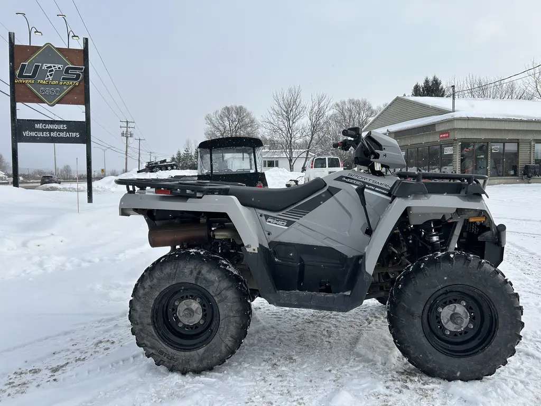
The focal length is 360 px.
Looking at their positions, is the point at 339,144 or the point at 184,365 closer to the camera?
the point at 184,365

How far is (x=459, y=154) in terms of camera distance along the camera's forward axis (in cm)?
2198

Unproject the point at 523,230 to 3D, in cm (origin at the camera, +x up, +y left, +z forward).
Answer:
(-64, -586, 828)

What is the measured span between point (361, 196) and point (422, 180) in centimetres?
63

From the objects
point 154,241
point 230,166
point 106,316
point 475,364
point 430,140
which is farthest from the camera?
point 430,140

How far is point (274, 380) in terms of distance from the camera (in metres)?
2.60

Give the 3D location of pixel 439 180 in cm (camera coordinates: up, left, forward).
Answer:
(19, -141, 298)

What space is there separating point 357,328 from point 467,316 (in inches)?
45.1

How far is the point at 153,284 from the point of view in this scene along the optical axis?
2.69 meters

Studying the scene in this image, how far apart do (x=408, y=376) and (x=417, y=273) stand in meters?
0.77

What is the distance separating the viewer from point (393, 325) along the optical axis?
2564 millimetres

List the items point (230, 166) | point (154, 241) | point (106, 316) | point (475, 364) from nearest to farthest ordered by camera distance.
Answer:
point (475, 364) < point (154, 241) < point (106, 316) < point (230, 166)

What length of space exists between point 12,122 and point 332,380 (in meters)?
14.9

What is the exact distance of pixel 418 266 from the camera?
2559 millimetres

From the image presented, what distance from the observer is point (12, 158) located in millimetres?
13062

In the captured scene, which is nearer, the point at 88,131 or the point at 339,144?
the point at 339,144

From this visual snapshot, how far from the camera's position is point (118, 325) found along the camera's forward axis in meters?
3.57

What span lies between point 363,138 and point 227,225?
1377 millimetres

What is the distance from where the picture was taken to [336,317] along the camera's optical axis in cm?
373

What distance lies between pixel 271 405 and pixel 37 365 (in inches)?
76.4

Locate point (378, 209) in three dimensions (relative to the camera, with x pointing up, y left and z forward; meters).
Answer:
(-0.05, -0.85, 2.83)

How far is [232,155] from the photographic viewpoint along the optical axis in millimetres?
10867
